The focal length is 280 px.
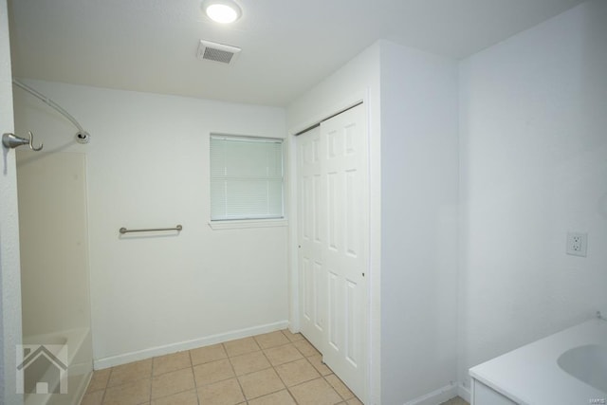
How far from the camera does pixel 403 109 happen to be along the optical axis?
175cm

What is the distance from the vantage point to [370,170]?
177cm

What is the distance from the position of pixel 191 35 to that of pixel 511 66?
1.89 m

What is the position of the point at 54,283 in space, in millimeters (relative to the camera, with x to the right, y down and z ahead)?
(-1891, 612, 2141)

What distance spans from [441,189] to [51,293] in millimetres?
2953

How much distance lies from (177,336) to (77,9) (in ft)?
8.21

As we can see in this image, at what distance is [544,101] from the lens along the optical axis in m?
1.54

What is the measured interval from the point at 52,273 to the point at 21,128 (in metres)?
1.09

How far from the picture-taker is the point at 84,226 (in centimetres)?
227

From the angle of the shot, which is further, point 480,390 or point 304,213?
point 304,213

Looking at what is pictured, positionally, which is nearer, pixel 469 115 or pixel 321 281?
pixel 469 115

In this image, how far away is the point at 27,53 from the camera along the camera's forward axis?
1.75 m

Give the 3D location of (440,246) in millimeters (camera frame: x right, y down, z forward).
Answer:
(925, 295, 1903)

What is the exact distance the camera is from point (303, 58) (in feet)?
6.21

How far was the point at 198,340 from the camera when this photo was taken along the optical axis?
267 cm

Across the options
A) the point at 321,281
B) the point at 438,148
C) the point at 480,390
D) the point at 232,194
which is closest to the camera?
the point at 480,390

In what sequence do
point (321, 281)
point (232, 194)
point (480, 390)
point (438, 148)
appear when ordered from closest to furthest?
point (480, 390) < point (438, 148) < point (321, 281) < point (232, 194)

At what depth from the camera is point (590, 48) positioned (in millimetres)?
1381

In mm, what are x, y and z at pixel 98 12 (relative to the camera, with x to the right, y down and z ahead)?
(-1015, -938, 1394)

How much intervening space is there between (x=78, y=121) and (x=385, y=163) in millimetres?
2420

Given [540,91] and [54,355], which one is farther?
[54,355]

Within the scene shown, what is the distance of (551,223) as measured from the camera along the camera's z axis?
1.53 metres

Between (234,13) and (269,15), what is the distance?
0.17m
